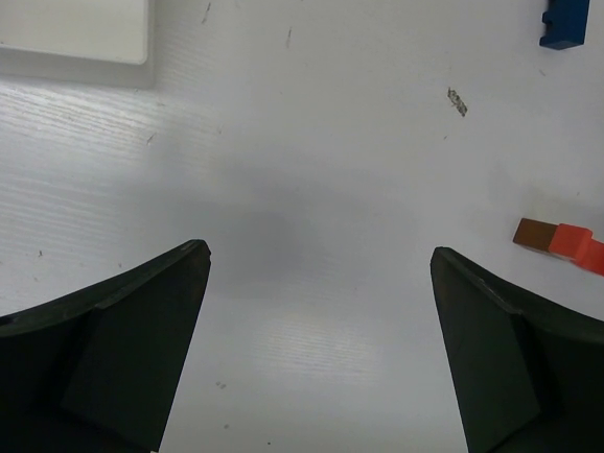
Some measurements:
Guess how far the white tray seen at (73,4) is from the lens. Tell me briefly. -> The white tray seen at (73,4) sits about 272 mm away.
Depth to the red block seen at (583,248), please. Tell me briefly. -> That's 366 mm.
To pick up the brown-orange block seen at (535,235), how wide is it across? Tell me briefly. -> It measures about 30 mm.
